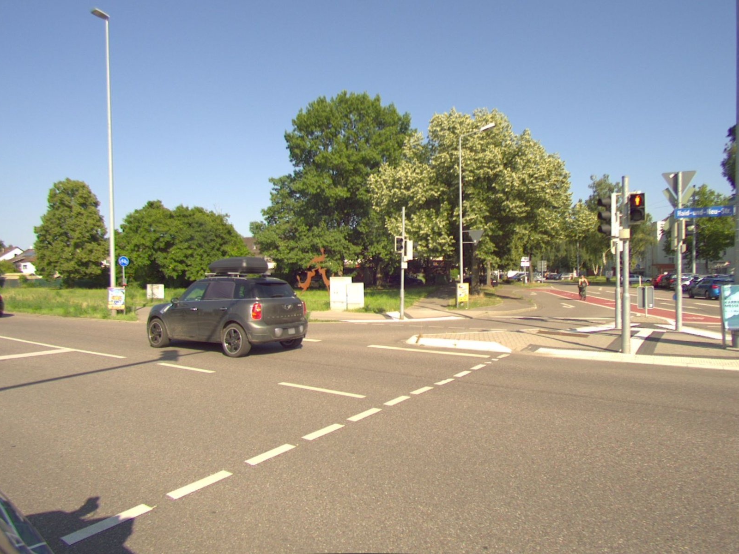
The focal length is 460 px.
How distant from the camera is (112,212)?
19036 mm

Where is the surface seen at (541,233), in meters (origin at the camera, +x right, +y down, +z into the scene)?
(11.50, -2.85, 31.03)

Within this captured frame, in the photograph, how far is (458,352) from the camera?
963cm

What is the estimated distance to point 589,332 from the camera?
42.0 ft

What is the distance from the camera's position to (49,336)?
1233 cm

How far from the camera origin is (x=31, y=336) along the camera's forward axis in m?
12.4

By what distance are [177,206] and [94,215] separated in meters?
15.3

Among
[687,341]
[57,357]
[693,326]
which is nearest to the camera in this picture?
[57,357]

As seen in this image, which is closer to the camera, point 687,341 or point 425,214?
point 687,341

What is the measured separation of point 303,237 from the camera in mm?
45808

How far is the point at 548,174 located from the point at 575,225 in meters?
4.10

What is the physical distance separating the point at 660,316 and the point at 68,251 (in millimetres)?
65974

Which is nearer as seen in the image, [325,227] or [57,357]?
[57,357]

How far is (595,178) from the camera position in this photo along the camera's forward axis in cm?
7248

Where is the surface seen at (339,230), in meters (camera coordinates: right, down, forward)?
(-3.05, -4.65, 47.20)

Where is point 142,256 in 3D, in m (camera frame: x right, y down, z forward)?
(-25.41, -2.24, 51.37)

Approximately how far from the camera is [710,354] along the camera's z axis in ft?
28.9

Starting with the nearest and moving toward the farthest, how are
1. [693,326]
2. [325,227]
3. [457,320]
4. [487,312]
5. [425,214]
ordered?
[693,326], [457,320], [487,312], [425,214], [325,227]

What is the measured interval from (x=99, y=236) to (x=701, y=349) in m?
72.4

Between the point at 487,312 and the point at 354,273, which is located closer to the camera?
the point at 487,312

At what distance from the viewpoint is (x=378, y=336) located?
12.5 metres

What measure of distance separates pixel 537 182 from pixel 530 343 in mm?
16501

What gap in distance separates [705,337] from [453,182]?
20002 millimetres
